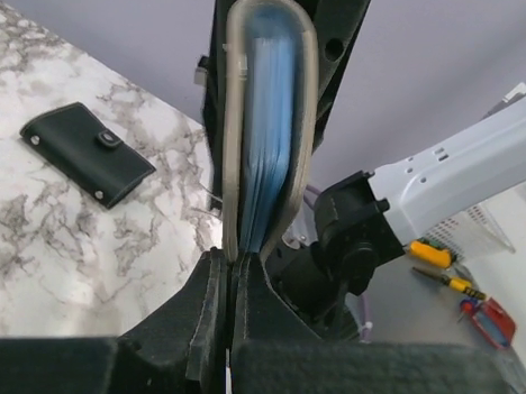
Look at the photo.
### Next: overall length of the card holder at pixel (x=67, y=136).
a: 219 mm b: 455 mm c: 945 mm d: 105 mm
d

### Looking at this photo, what's the depth of the card holder at pixel (x=67, y=136)?
a: 205 mm b: 789 mm c: 1550 mm d: 402 mm
d

